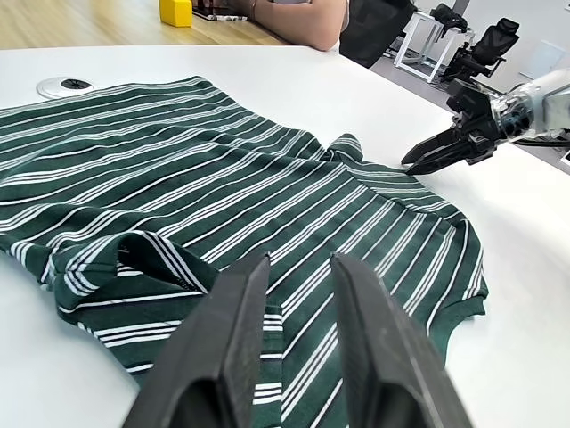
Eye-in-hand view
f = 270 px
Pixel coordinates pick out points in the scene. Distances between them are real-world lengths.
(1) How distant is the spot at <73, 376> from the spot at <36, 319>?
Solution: roughly 3.9 centimetres
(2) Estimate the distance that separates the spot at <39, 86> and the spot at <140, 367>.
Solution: roughly 32.1 centimetres
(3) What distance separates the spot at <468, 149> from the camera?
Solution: roughly 33.9 centimetres
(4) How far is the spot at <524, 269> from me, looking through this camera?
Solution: roughly 30.6 centimetres
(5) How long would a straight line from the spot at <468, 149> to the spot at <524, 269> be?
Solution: roughly 15.6 centimetres
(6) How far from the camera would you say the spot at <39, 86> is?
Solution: roughly 28.0 centimetres
